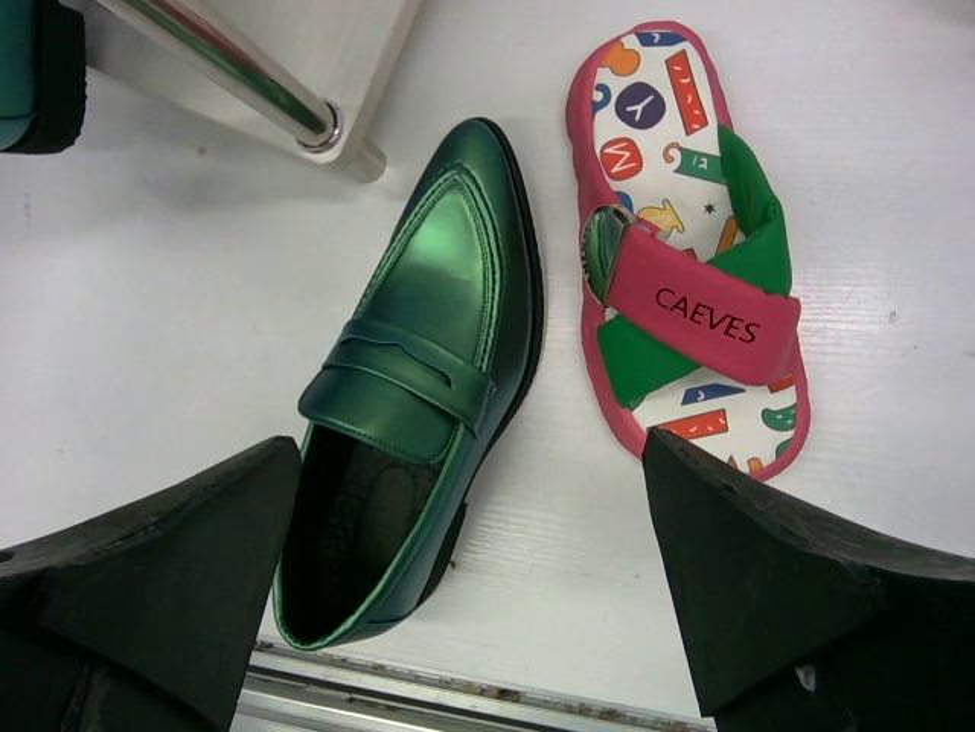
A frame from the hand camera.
If the flip-flop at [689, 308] is nudged a bit to the right in the camera view, does the horizontal gap between it and the glossy green loafer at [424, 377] shrink?
=> no
Which object has less sideways clearance from the picture's right border, the flip-flop or the glossy green loafer?
=> the flip-flop
